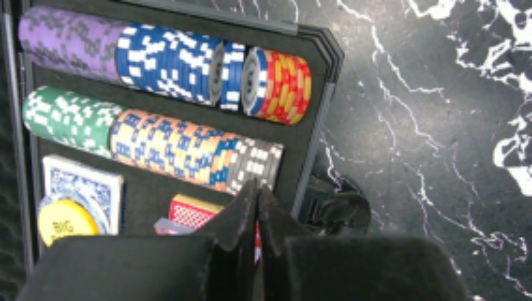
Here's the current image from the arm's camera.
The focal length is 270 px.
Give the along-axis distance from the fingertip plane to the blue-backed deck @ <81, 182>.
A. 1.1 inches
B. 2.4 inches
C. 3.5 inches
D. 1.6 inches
A
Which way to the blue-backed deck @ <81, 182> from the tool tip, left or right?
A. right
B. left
B
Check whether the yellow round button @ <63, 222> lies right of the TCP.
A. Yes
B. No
B
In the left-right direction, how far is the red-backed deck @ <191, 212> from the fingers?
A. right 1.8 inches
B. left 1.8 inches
B
